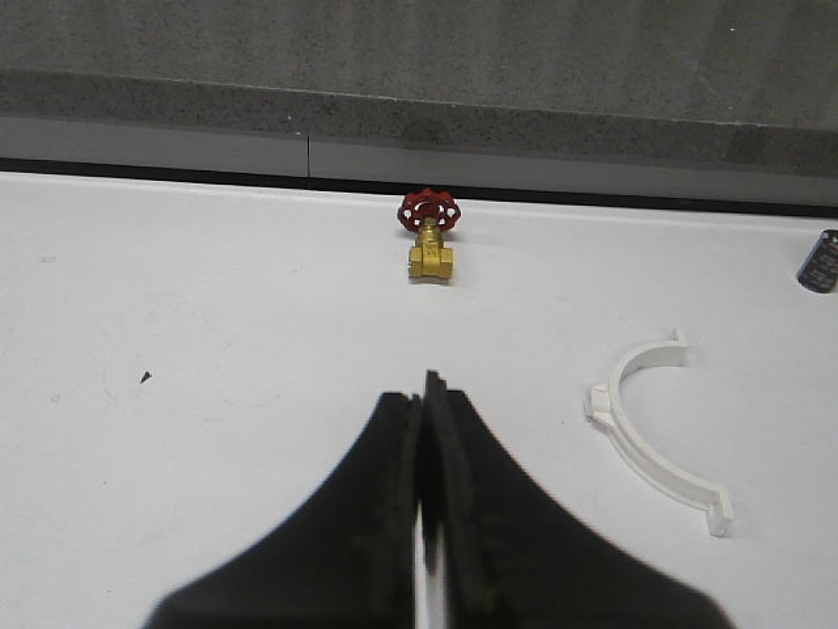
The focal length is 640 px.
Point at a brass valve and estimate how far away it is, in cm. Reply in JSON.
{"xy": [428, 212], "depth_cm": 53.4}
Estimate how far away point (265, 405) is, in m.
0.406
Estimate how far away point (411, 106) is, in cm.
53.7
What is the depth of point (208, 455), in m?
0.376
